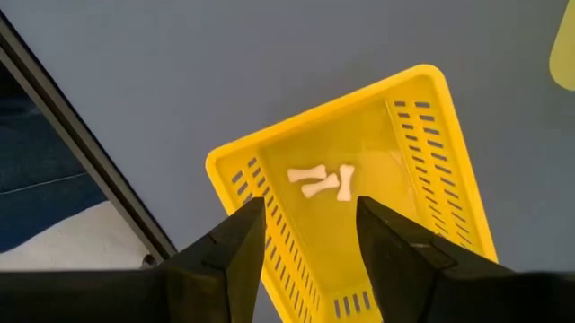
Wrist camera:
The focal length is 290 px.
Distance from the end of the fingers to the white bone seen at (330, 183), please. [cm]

8.6

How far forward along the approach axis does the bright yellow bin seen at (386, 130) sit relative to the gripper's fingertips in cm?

8.3

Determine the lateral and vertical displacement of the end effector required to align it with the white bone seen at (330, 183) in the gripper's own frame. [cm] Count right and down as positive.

(1.8, 2.6)

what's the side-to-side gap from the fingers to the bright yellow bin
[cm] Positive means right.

5.2

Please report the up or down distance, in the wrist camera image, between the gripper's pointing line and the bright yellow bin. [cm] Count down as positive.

-1.0

